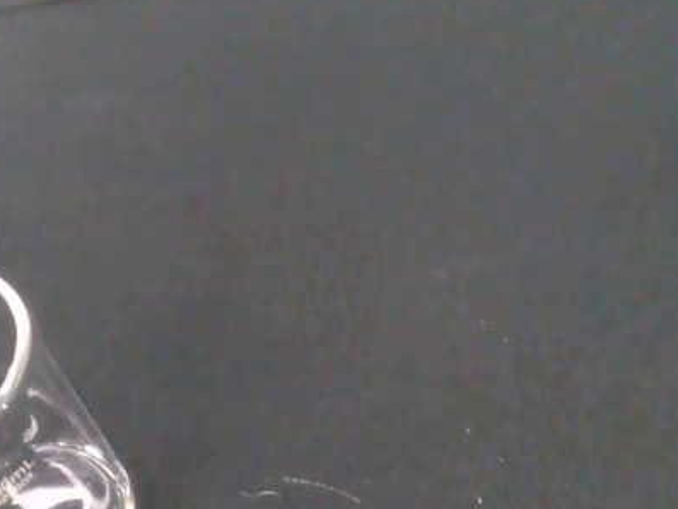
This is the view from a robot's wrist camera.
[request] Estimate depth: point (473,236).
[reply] 39 cm, roughly.
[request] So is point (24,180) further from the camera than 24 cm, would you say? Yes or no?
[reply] Yes.
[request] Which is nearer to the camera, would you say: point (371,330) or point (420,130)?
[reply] Looks like point (371,330).
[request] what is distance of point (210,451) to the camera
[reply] I'd estimate 35 cm.
